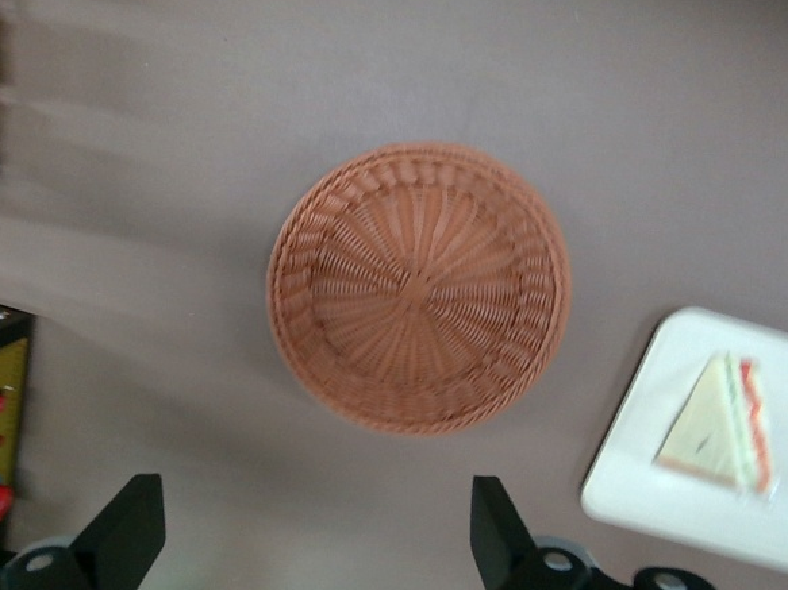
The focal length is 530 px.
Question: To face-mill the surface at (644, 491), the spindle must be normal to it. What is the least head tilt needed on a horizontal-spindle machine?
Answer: 90°

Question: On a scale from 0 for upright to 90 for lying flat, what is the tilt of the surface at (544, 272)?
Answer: 28°

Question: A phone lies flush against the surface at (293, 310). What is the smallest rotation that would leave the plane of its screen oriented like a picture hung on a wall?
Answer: 31°

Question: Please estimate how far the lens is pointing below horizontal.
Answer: 77°

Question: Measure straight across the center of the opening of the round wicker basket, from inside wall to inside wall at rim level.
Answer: 10.8 inches

